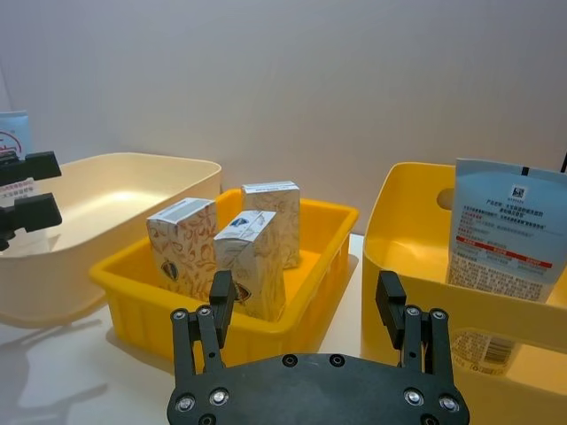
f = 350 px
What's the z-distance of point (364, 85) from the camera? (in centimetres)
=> 44.7 centimetres
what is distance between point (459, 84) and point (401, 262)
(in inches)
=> 8.9 inches
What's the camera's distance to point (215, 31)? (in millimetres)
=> 495 millimetres
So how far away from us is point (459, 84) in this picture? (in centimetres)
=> 40.7 centimetres
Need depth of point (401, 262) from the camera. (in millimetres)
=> 448 millimetres
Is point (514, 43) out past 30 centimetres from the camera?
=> yep
